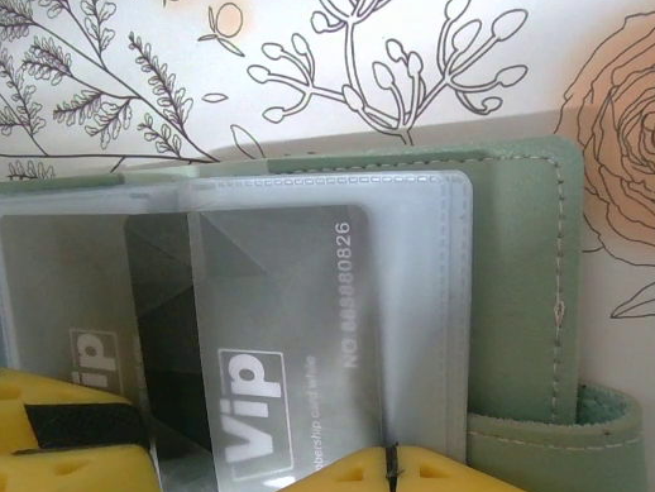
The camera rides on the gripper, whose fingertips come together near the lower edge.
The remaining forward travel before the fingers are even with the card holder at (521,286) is 0.5 cm.
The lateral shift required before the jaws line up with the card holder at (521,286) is 2.2 cm to the right.
